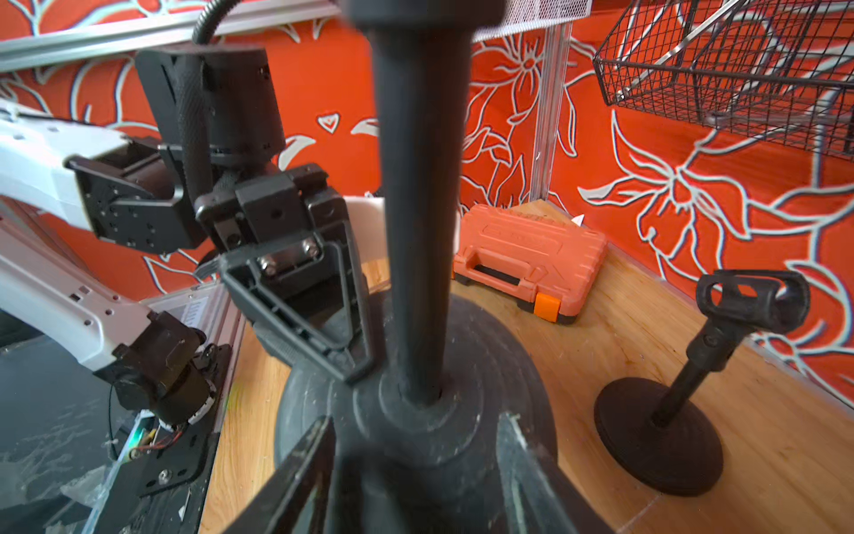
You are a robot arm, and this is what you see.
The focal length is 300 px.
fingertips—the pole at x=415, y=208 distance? 0.07 metres
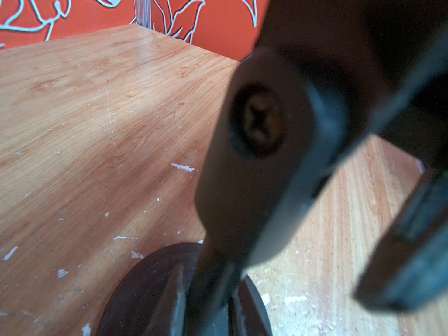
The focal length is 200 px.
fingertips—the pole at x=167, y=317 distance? 0.04 metres
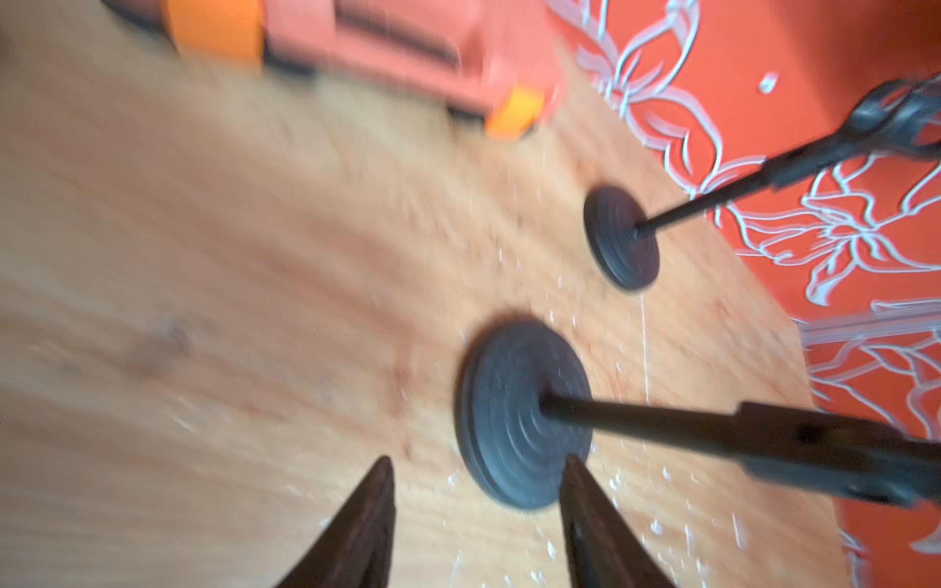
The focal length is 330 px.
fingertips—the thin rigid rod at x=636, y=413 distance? 0.11 metres
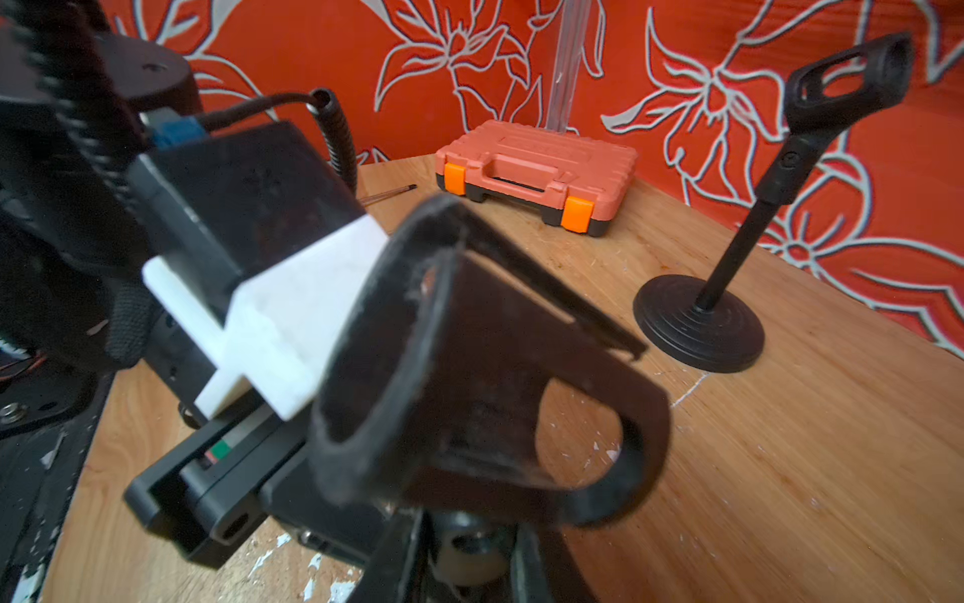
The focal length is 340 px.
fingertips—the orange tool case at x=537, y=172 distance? 0.44 metres
